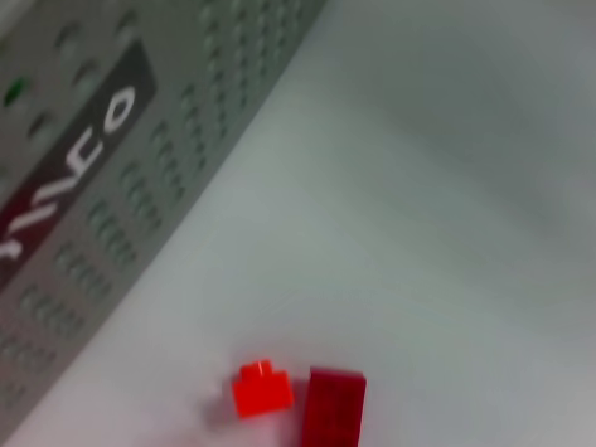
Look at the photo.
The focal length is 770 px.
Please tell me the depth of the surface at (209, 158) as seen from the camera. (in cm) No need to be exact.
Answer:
approximately 20 cm
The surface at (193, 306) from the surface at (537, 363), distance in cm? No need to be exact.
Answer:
approximately 10 cm
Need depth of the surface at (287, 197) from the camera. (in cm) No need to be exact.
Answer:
approximately 23 cm
